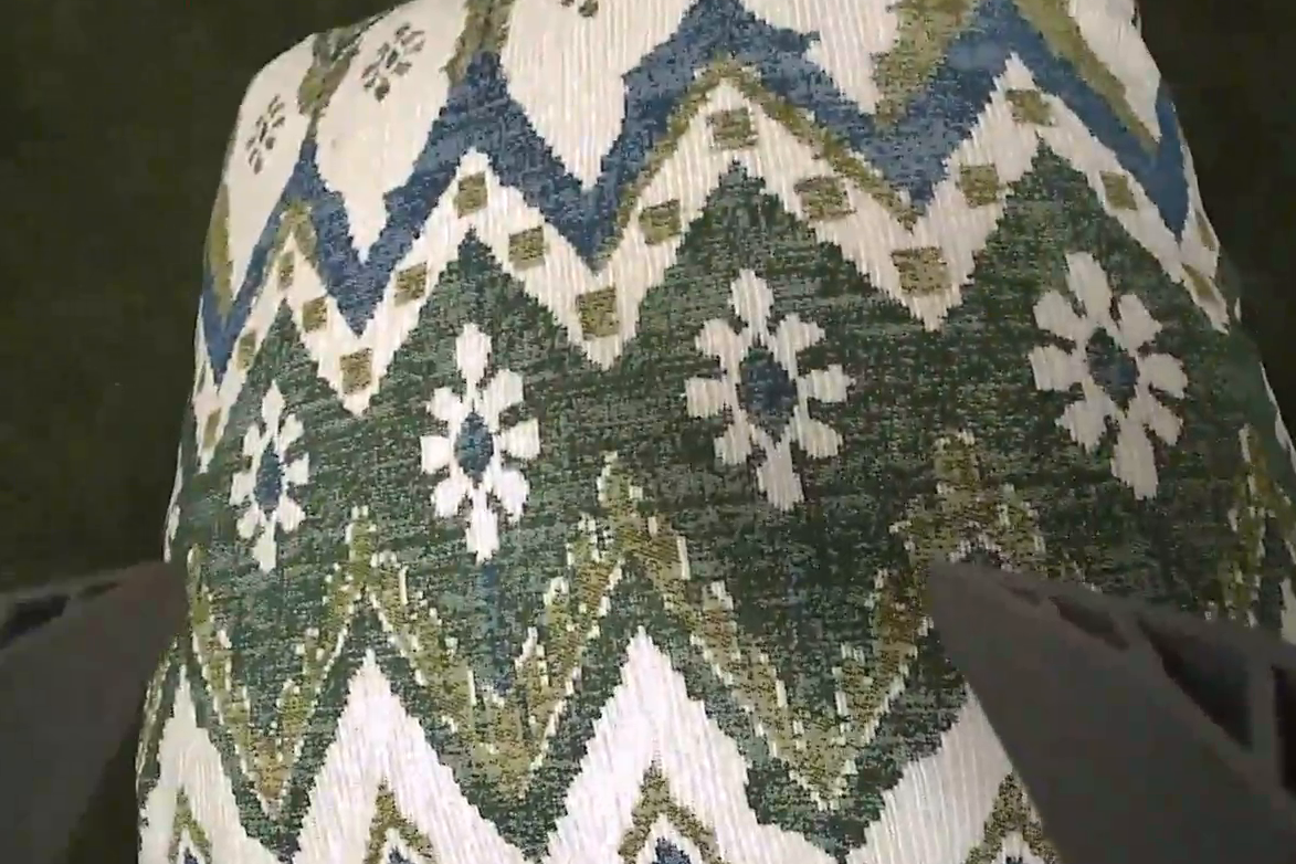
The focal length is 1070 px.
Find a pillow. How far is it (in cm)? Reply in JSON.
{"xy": [743, 257], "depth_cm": 28.2}
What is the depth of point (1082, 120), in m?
0.292
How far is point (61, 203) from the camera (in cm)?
51.8
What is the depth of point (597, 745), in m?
0.271
